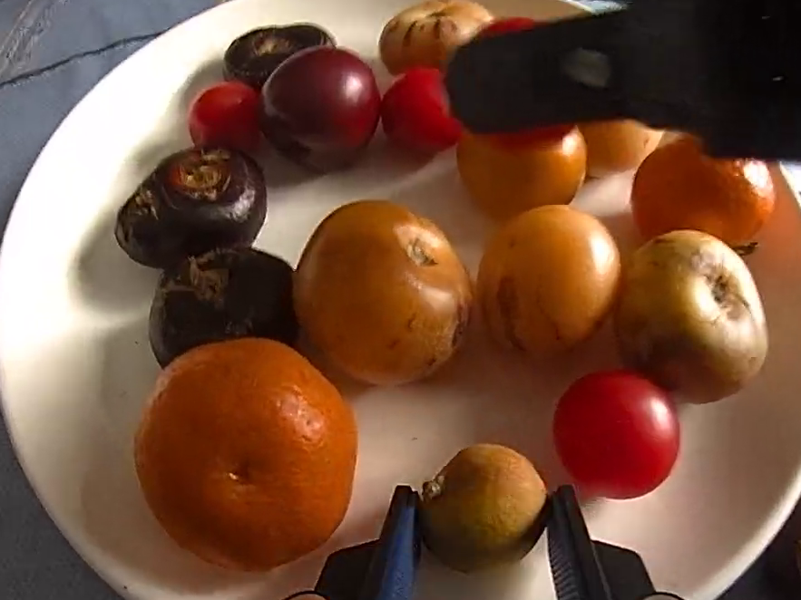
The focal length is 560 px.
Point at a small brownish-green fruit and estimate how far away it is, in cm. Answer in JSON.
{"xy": [483, 507], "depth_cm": 11.0}
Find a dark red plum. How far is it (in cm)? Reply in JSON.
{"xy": [320, 108], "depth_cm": 14.7}
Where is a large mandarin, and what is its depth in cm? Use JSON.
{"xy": [246, 452], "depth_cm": 9.1}
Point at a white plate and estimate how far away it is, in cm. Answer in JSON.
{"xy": [64, 314], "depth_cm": 12.5}
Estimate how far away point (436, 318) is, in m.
0.121
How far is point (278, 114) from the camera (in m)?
0.146
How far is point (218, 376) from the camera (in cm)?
9.3
